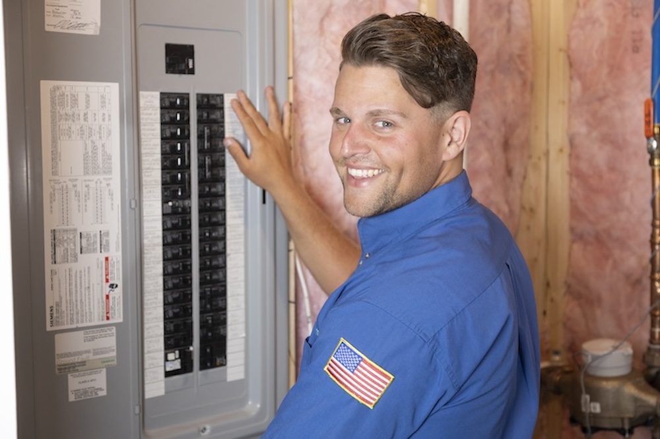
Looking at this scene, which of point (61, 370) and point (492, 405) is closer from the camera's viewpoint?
point (492, 405)

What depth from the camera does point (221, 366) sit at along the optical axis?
5.65 feet

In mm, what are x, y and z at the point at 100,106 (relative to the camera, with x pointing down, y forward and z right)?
(-210, 1495, -425)

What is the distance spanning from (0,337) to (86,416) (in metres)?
0.51

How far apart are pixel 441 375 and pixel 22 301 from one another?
78cm

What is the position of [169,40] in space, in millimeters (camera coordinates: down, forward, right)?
(-349, 1571, -313)

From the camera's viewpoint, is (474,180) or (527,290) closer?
(527,290)

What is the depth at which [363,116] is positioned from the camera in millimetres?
1352

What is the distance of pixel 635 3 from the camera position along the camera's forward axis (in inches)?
87.6

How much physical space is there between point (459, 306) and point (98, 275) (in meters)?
0.73

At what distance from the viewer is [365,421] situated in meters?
1.11

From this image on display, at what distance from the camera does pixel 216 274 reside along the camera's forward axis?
1.68 metres

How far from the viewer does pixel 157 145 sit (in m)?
1.58

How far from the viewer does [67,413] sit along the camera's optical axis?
1.54 metres

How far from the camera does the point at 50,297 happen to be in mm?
1489

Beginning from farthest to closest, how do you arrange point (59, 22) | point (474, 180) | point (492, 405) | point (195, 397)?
point (474, 180), point (195, 397), point (59, 22), point (492, 405)

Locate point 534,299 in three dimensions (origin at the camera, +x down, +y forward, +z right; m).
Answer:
(0.15, 1.52, 0.39)

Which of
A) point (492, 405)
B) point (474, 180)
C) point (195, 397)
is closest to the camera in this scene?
point (492, 405)

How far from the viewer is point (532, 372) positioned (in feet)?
4.63

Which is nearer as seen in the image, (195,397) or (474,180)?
(195,397)

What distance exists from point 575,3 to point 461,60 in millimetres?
1039

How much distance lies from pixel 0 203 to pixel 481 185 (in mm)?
1291

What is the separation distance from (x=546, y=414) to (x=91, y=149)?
5.01 ft
